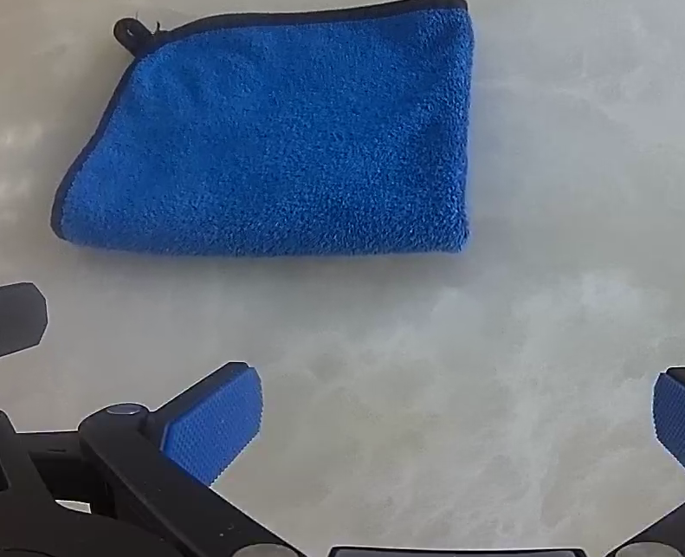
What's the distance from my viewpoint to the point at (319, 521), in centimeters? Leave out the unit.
25.6
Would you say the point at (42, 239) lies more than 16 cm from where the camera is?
yes
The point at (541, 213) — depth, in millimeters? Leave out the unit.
301
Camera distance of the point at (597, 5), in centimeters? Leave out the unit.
35.9
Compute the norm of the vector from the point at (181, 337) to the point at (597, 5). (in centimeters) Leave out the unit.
31.1
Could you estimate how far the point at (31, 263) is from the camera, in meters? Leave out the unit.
0.341
